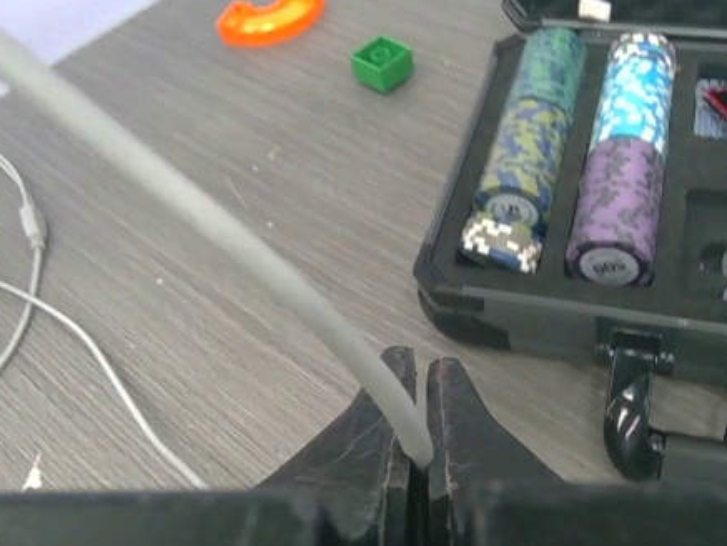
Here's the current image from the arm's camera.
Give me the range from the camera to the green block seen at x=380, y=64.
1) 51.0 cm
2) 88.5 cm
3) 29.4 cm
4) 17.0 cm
1
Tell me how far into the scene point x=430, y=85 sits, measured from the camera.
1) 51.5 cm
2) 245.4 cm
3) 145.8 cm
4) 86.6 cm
1
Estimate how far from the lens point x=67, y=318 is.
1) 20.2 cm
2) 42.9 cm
2
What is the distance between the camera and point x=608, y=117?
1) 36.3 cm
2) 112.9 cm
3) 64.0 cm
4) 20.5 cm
1
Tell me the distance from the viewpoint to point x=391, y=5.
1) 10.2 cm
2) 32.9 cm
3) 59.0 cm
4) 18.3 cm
3
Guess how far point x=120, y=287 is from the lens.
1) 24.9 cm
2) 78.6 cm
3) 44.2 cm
3
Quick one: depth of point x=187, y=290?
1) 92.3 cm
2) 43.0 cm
2
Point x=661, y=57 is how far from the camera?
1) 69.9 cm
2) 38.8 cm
2
